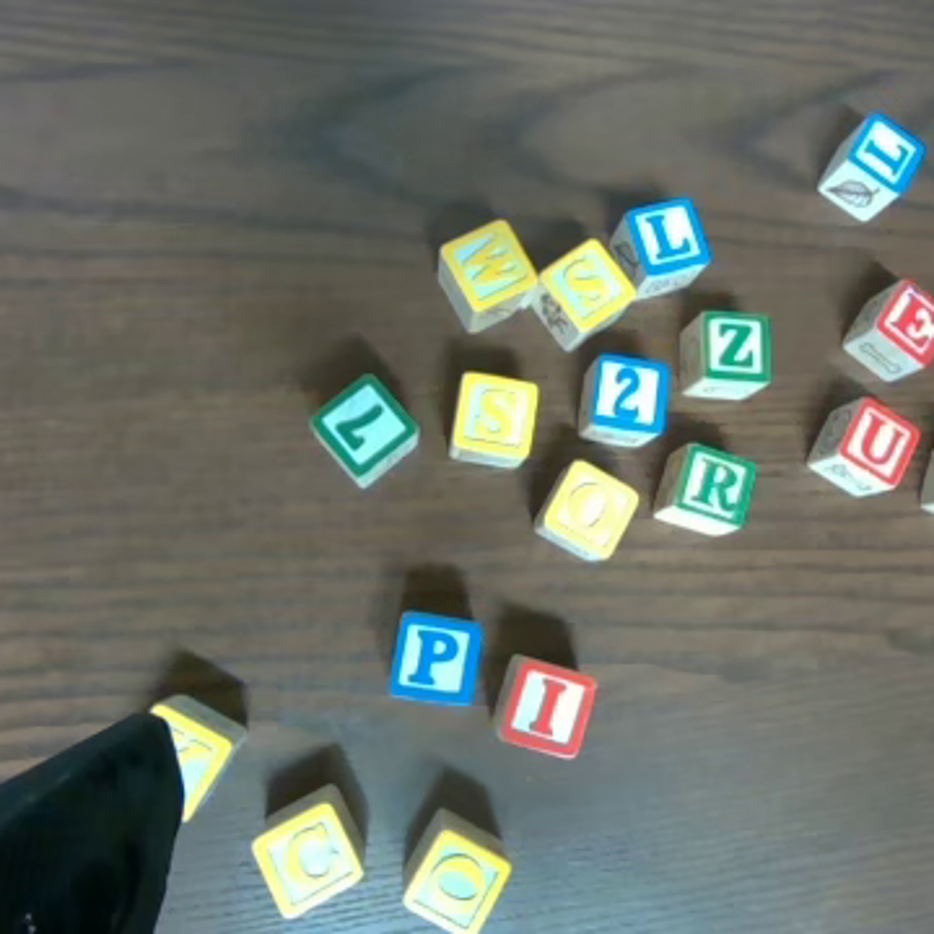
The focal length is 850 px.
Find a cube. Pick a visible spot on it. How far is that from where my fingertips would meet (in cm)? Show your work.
Where the fingertips would meet: pixel (565, 766), depth ≈ 9.5 cm
Cube: pixel (870, 169), depth ≈ 37.9 cm
Ahead = object depth - fingertip depth = 37.9 - 9.5 = 28.4 cm
Right of the fingertips ≈ 13.5 cm
Down from the fingertips ≈ -16.8 cm
Straight-line distance = √(ahead² + right² + down²) = √(28.4² + 13.5² + (-16.8)²) = 35.7 cm
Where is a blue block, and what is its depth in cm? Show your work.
Position in the image: (439, 639)
Edge pixels: (431, 701), (443, 618)
Apparent span = √((443 - 431)² + (701 - 618)²) = 84 px
Actual span ≈ 3.0 cm
Depth = focal length · actual span / apparent span = 850 · 3.0 / 84 = 30.4 cm
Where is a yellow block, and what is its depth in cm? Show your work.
Position in the image: (304, 852)
Edge pixels: (262, 876), (355, 830)
Apparent span = √((355 - 262)² + (876 - 830)²) = 104 px
Actual span ≈ 3.4 cm
Depth = focal length · actual span / apparent span = 850 · 3.4 / 104 = 27.8 cm
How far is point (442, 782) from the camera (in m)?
0.332
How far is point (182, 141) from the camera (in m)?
0.352
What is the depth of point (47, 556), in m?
0.317
